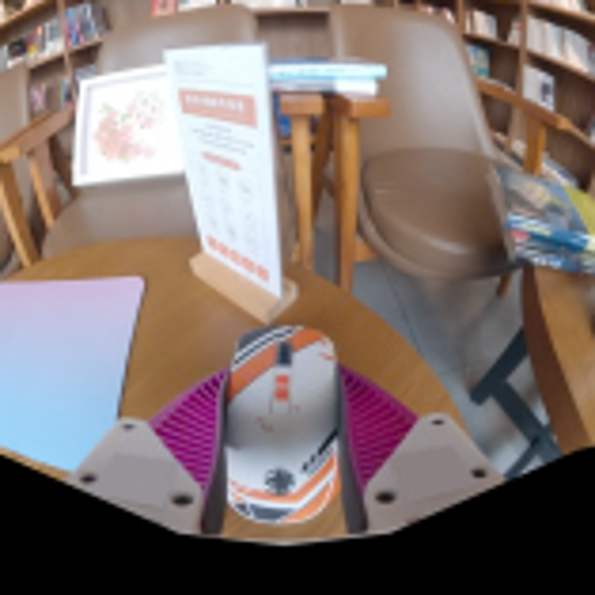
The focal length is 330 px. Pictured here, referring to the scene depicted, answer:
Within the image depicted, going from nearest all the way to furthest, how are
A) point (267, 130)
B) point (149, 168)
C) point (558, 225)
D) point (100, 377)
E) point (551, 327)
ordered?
point (267, 130), point (100, 377), point (551, 327), point (558, 225), point (149, 168)

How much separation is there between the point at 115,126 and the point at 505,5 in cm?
266.8

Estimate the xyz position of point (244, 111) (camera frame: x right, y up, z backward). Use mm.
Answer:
(-31, 109, -173)

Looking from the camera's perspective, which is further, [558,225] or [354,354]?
[558,225]

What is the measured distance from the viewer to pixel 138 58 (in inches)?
23.62

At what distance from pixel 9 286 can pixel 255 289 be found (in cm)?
31.9

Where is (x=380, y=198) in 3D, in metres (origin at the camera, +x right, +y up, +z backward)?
(0.159, 0.181, -0.591)

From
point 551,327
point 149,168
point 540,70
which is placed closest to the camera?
point 551,327

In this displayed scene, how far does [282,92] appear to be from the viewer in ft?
1.50

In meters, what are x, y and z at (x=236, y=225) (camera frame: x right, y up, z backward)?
(-0.047, 0.056, -0.252)

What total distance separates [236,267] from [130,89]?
666mm

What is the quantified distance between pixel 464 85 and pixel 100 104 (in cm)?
99.3

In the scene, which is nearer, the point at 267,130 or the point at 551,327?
the point at 267,130

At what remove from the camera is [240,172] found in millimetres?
210

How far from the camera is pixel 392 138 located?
0.76 m

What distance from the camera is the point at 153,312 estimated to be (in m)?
0.29

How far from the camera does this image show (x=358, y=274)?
1076mm

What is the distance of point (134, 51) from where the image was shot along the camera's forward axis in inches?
23.17

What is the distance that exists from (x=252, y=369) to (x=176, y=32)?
33.78 inches

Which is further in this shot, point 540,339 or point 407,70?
point 407,70

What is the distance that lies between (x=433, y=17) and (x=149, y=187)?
36.00 inches

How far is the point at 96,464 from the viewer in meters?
0.07

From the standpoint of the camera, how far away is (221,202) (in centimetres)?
24.6
